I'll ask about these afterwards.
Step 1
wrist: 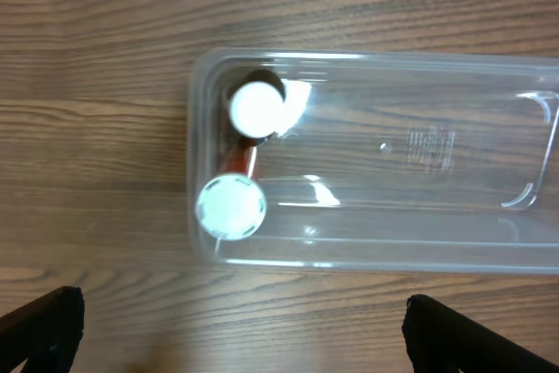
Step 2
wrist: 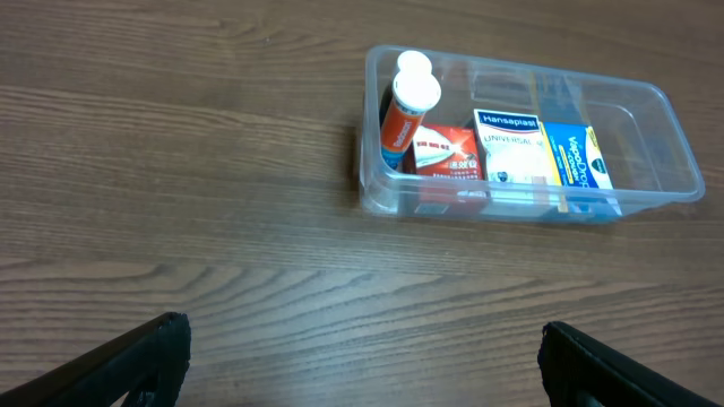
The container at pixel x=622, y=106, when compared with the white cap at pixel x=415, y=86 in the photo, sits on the right.
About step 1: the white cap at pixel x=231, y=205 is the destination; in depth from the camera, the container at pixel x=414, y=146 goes closer
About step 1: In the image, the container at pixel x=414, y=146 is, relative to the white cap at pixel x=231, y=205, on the right.
